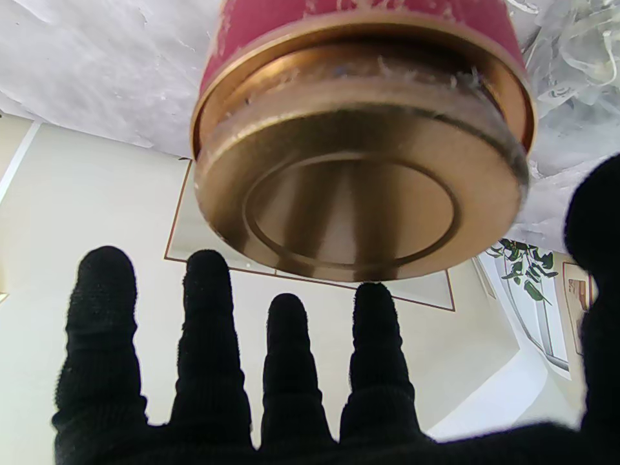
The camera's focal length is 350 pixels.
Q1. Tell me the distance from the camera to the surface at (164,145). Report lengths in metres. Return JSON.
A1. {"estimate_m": 0.399}

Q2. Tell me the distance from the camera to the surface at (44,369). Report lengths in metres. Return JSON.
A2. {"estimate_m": 0.287}

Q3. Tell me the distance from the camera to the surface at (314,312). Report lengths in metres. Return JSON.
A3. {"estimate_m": 0.381}

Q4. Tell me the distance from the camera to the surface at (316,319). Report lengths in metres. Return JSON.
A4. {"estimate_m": 0.378}

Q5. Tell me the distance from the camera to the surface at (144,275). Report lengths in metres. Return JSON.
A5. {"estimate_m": 0.348}

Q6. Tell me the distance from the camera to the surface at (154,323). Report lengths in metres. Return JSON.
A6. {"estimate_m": 0.330}

